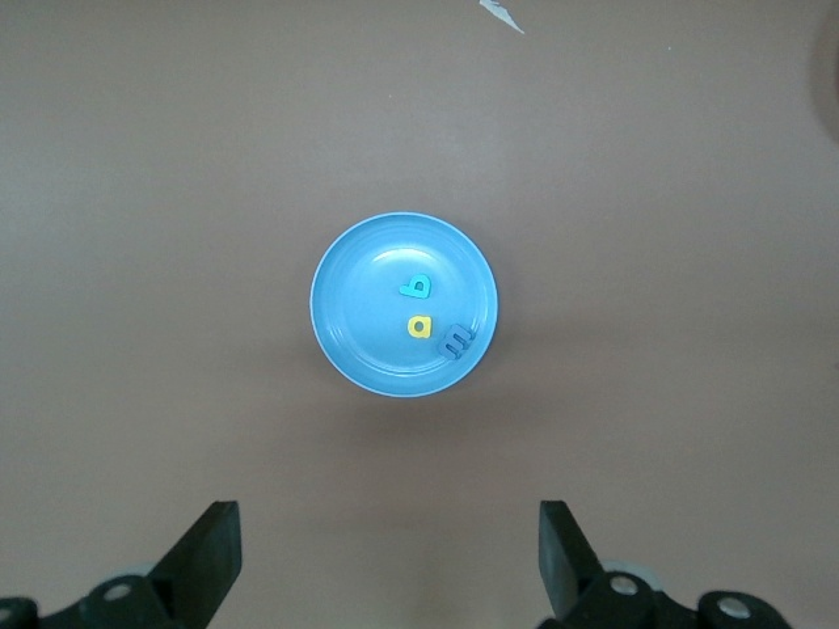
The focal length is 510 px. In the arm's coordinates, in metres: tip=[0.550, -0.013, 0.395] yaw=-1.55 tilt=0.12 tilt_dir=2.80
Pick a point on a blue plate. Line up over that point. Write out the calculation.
Blue plate: pixel (403, 304)
Going straight down, the gripper lands at: (429, 303)
Error right in the picture ~ -0.029 m
Error up in the picture ~ 0.000 m
Picture right, in the arm's axes = (cos(yaw), sin(yaw)) = (cos(-1.55), sin(-1.55)) = (0.021, -1.000)
Picture up, in the arm's axes = (-sin(yaw), cos(yaw)) = (1.000, 0.021)
Move = error right * picture right + error up * picture up = -0.029 * (0.021, -1.000) + 0.000 * (1.000, 0.021) = (-0.001, 0.029) m
Target = tip + move = (0.550, -0.013) + (-0.001, 0.029) = (0.549, 0.016) m
Distance to move = sqrt((-0.001)**2 + 0.029**2) = 0.029 m
Already lined up (within 0.02 m)? 0.029 >= 0.02, so no
